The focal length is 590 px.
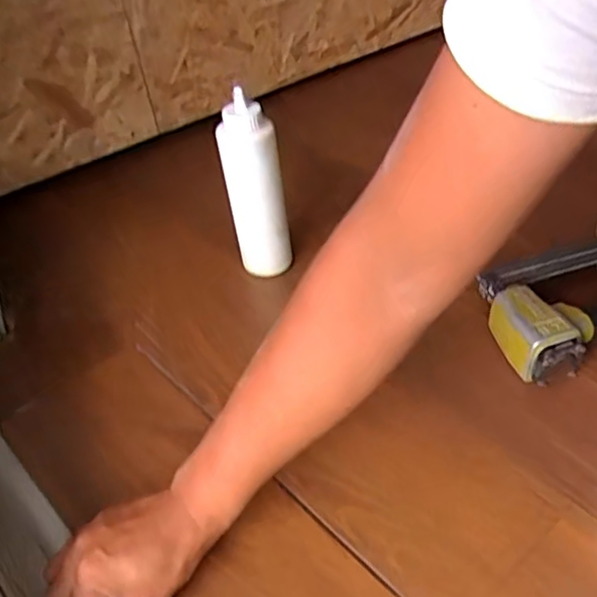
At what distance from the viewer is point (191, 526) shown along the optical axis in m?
0.438

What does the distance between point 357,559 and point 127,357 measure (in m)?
0.346

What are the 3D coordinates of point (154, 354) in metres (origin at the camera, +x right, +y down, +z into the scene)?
(-0.153, 0.067, 0.666)

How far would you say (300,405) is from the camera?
0.410 metres

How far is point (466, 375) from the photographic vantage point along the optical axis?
622mm

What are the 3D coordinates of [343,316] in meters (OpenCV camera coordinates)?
(0.031, 0.015, 0.385)

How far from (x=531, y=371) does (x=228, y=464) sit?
1.046 ft

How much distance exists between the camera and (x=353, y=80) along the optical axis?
120.3 centimetres

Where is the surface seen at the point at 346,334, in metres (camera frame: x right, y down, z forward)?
(0.034, 0.027, 0.391)

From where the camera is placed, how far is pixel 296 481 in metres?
0.520

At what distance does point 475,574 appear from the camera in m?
0.430

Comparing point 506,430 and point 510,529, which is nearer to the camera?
point 510,529

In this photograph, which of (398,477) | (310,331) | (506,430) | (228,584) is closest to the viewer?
(310,331)

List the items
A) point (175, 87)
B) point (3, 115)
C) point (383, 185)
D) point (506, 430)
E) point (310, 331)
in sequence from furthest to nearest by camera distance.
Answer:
1. point (175, 87)
2. point (3, 115)
3. point (506, 430)
4. point (310, 331)
5. point (383, 185)

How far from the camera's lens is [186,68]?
1001 millimetres

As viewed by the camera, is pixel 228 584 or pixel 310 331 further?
pixel 228 584

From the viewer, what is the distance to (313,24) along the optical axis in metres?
1.112

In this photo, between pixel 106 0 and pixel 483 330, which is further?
pixel 106 0

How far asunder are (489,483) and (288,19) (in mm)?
868

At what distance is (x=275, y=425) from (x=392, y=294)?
5.04 inches

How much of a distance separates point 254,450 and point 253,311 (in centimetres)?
30.6

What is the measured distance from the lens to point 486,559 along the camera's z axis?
438mm

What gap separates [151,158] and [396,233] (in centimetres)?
74.3
